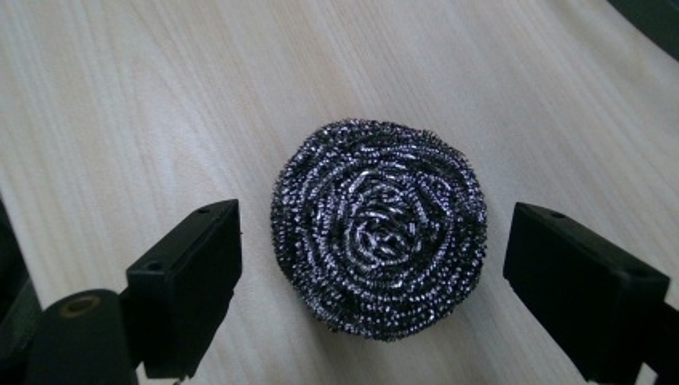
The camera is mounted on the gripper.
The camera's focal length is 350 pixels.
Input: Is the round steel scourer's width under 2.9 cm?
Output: no
